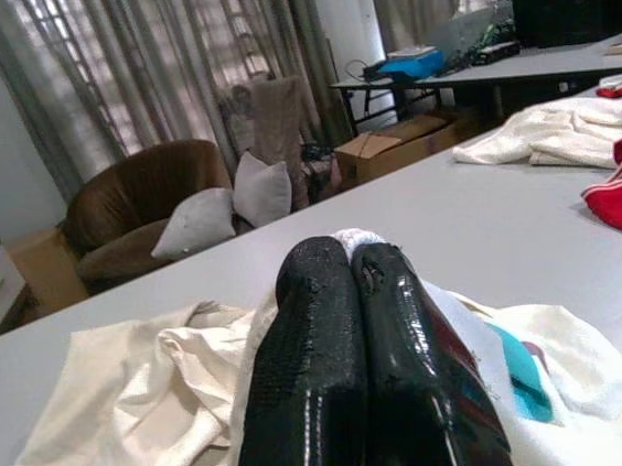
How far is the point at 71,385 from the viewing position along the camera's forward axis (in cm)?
37.5

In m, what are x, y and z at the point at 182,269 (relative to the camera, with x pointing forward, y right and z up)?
(0.688, -0.197, -0.056)

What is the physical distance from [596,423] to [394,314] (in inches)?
9.93

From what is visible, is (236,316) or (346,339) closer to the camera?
(346,339)

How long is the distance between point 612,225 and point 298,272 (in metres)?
0.49

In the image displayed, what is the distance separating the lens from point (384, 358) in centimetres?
6.2

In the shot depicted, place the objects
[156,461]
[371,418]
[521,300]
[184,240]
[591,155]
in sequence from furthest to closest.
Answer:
[184,240] → [591,155] → [521,300] → [156,461] → [371,418]

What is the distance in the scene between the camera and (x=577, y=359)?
28.6 cm

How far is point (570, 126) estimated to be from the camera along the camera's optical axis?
680mm

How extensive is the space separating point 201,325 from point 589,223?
0.42m

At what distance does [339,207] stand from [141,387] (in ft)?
1.51

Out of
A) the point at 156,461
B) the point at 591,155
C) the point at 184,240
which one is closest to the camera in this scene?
the point at 156,461

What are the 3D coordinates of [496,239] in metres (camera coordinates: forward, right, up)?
(0.497, 0.208, -0.007)

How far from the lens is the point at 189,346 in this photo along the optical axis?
0.34 metres

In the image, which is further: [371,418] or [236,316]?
[236,316]

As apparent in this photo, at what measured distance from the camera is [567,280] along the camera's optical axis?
1.318 ft

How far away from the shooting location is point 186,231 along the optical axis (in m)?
1.40

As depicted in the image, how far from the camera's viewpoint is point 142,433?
0.31m

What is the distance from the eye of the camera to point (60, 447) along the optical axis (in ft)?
1.05

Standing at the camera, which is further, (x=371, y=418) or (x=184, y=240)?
(x=184, y=240)

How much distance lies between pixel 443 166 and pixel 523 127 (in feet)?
0.50

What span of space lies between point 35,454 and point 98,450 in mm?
44

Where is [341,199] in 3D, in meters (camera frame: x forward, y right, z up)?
(0.766, 0.053, 0.057)
